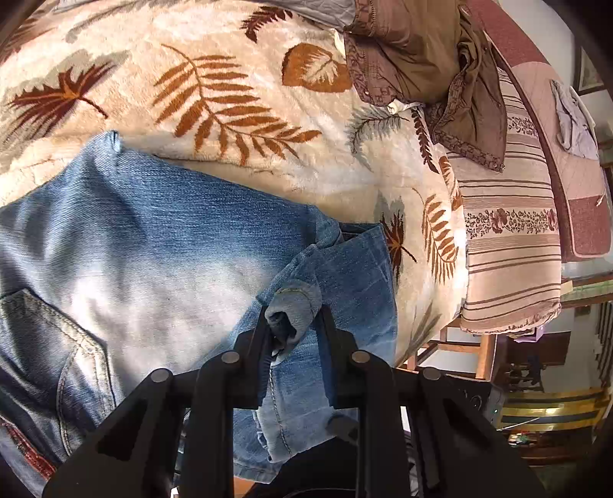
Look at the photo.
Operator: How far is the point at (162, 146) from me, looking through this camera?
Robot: 14.0cm
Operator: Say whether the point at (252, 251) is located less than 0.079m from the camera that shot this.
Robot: no
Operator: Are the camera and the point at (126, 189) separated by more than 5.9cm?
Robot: yes
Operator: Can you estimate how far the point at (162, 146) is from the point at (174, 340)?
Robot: 13.3cm
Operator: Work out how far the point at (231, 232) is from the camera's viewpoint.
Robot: 14.3cm
